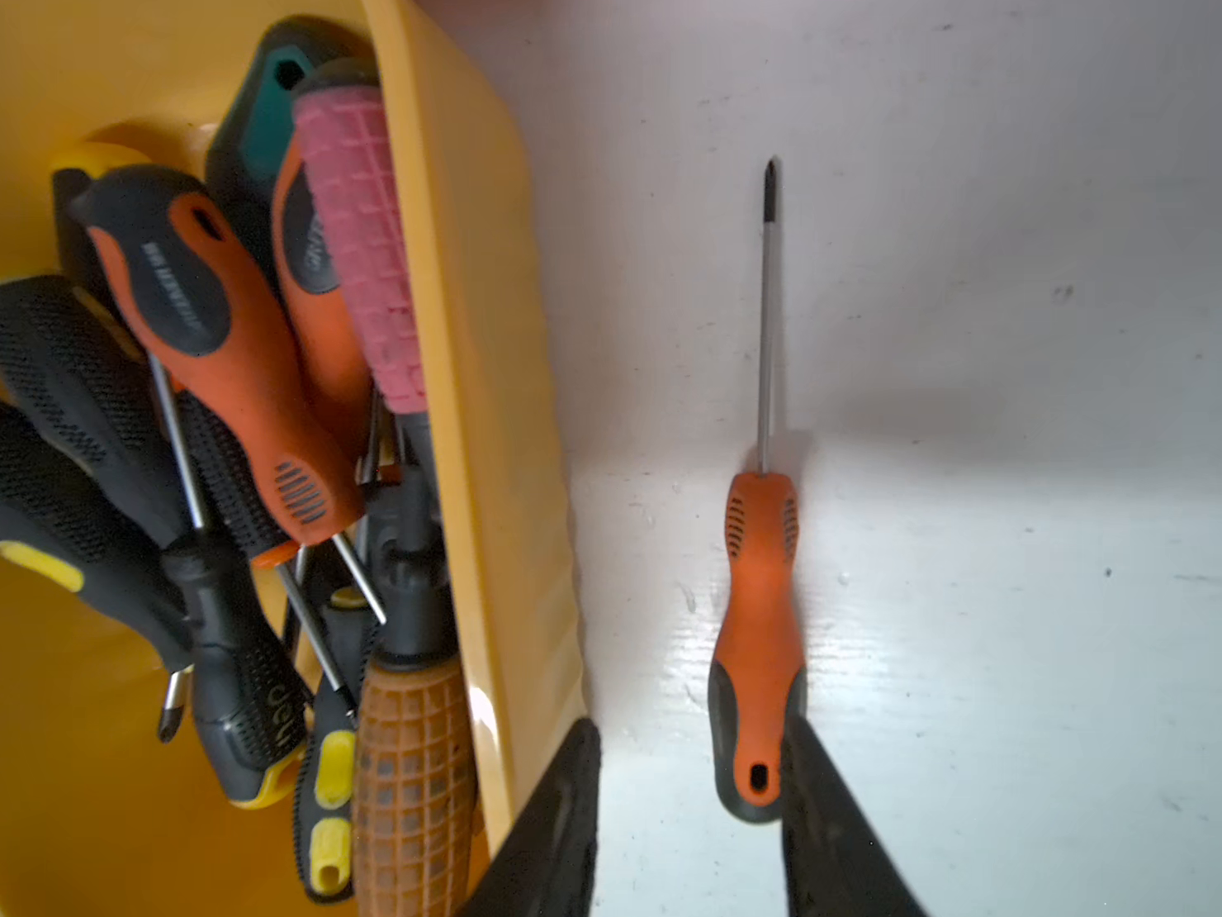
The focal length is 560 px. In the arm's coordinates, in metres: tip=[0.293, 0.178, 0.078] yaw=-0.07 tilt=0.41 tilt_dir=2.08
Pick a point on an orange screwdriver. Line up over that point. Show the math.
Orange screwdriver: at (756, 626)
Spot straight below the gripper: (728, 619)
Error right in the picture: about 0.007 m
Error up in the picture: about -0.001 m
Picture right, in the arm's axes = (cos(yaw), sin(yaw)) = (cos(-0.07), sin(-0.07)) = (0.998, -0.070)
Picture up, in the arm's axes = (-sin(yaw), cos(yaw)) = (0.070, 0.998)
Move = error right * picture right + error up * picture up = 0.007 * (0.998, -0.070) + (-0.001) * (0.070, 0.998) = (0.007, -0.001) m
New position = tip + move = (0.293, 0.178) + (0.007, -0.001) = (0.300, 0.177) m
Distance to move = sqrt(0.007^2 + (-0.001)^2) = 0.007 m
Lined up before the move (within 0.02 m)? 0.007 < 0.02, so yes
